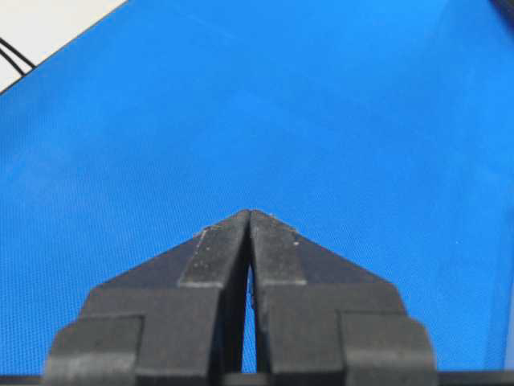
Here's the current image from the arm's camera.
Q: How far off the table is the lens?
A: The camera is 219 millimeters above the table.
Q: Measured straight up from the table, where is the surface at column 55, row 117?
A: Measured up from the table, the surface at column 55, row 117 is at 0 millimeters.
